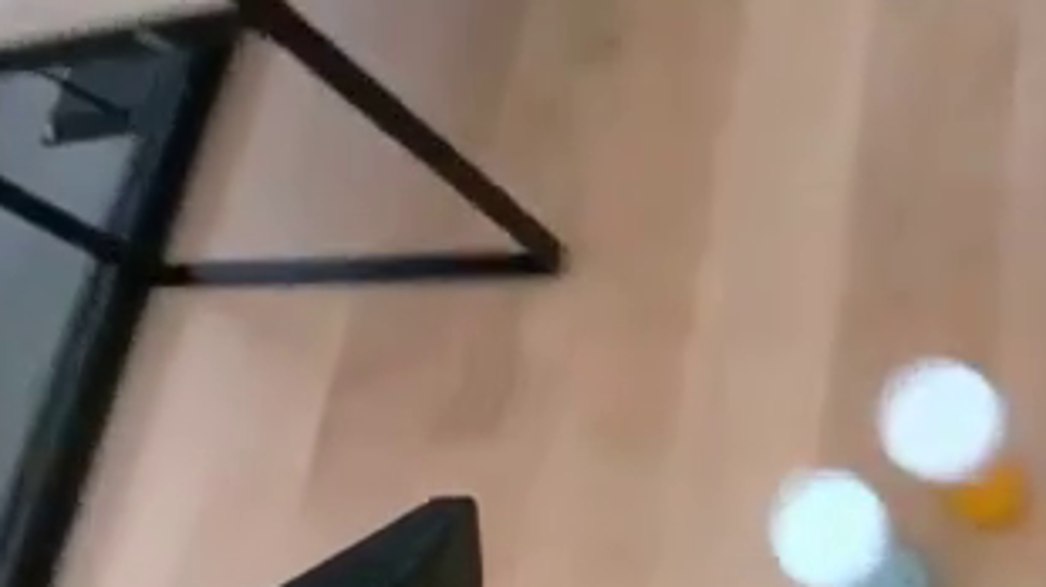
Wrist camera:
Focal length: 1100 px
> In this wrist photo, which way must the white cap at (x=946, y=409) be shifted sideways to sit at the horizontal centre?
Left
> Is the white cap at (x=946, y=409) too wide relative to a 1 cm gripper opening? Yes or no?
Yes
